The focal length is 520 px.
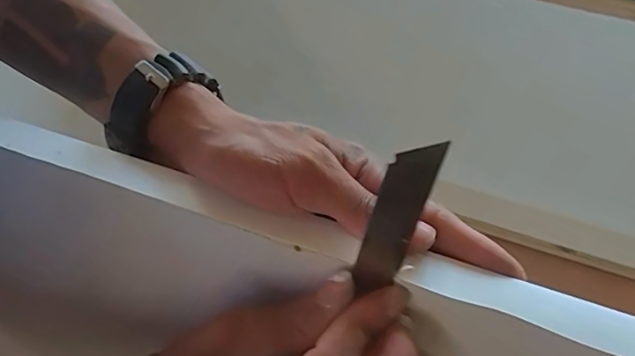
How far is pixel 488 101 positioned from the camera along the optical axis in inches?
22.95

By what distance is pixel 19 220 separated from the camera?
27.7 centimetres

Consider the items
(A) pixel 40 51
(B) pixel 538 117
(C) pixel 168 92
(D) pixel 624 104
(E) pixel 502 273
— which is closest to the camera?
(E) pixel 502 273

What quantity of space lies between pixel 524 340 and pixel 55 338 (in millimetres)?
342

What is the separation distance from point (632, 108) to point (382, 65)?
0.266 m

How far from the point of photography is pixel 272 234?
211mm

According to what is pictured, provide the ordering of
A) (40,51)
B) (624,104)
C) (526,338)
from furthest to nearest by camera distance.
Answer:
1. (624,104)
2. (526,338)
3. (40,51)

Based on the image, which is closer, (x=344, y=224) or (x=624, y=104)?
(x=344, y=224)

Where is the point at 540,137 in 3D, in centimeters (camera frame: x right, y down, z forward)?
(24.5, -4.5, 57.2)

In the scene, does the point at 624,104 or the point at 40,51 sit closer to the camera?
the point at 40,51

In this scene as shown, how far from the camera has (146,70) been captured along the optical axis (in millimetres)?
236

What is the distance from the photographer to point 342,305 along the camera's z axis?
196 mm

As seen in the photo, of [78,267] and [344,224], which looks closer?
[344,224]

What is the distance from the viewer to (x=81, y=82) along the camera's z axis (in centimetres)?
26.0

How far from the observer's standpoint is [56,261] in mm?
296

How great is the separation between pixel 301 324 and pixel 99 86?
0.502ft

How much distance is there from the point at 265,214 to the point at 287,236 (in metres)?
0.013

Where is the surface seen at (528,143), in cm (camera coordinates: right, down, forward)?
(23.8, -3.9, 58.5)

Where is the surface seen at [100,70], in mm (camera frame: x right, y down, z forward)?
(-105, -52, 252)

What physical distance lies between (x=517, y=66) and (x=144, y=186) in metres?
0.436

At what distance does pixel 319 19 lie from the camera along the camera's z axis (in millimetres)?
627

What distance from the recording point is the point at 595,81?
501 millimetres
